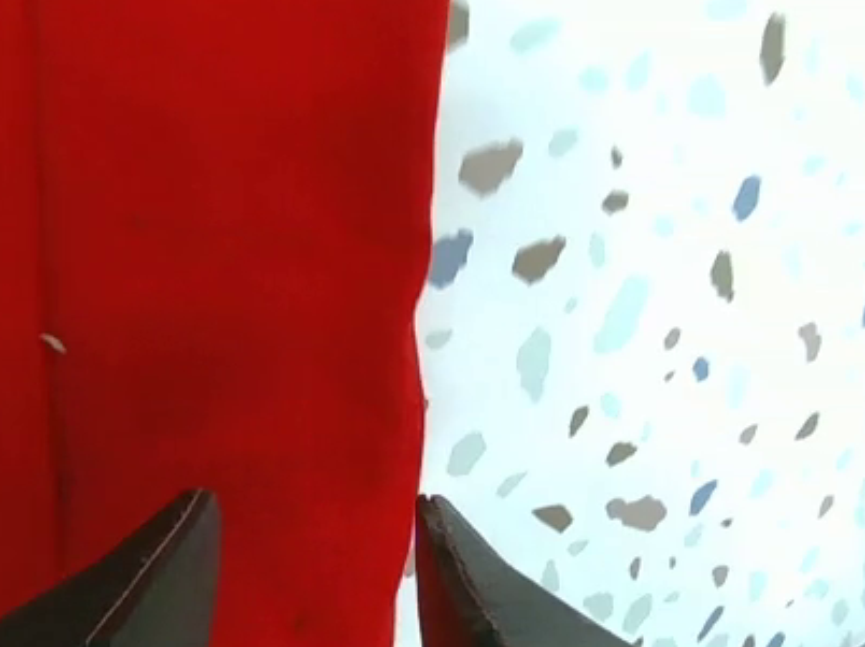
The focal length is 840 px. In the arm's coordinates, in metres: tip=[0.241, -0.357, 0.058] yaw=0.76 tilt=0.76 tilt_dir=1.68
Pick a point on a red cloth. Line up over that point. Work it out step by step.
Red cloth: pixel (100, 97)
Where the gripper would land: (216, 435)
Error right in the image ≈ -0.022 m
Error up in the image ≈ 0.071 m
Image right, in the arm's axes = (cos(yaw), sin(yaw)) = (cos(0.76), sin(0.76)) = (0.725, 0.689)
Image up, in the arm's axes = (-sin(yaw), cos(yaw)) = (-0.689, 0.725)
Move = error right × image right + error up × image up = -0.022 × (0.725, 0.689) + 0.071 × (-0.689, 0.725) = (-0.065, 0.036) m
New position = tip + move = (0.241, -0.357) + (-0.065, 0.036) = (0.176, -0.321) m
Distance to move = √((-0.065)² + 0.036²) = 0.074 m
Lined up to begin with (within 0.02 m)? 0.074 ≥ 0.02, so no
